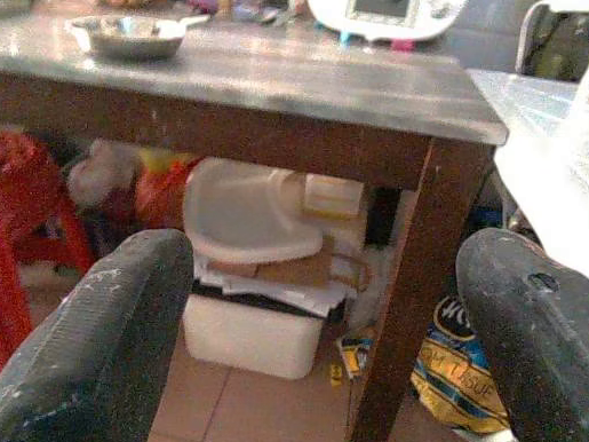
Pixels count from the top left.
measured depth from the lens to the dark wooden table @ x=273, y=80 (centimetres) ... 52.4
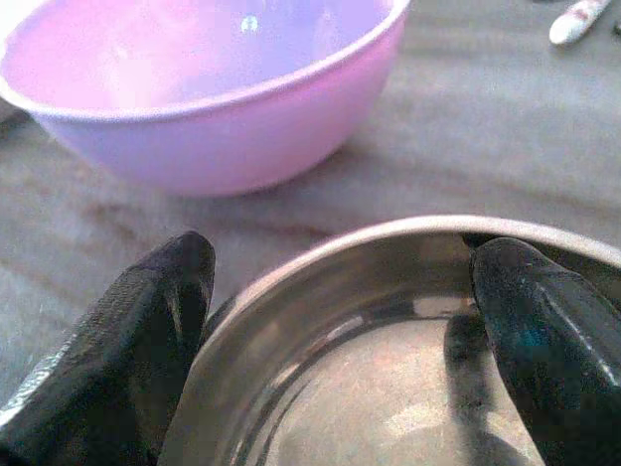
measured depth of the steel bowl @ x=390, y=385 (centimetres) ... 11.0
